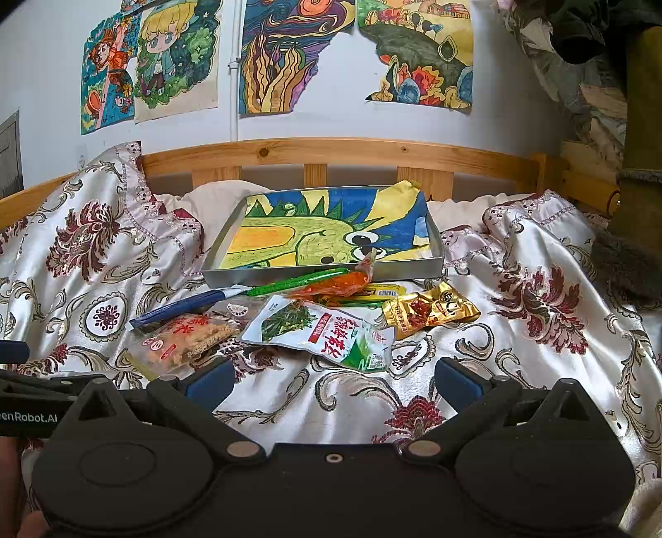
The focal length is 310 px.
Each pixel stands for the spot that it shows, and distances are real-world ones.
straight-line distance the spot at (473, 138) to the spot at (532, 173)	155 mm
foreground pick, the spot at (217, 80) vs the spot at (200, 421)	the spot at (200, 421)
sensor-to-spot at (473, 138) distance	593 mm
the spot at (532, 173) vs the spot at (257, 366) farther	the spot at (532, 173)
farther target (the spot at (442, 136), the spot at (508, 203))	the spot at (442, 136)
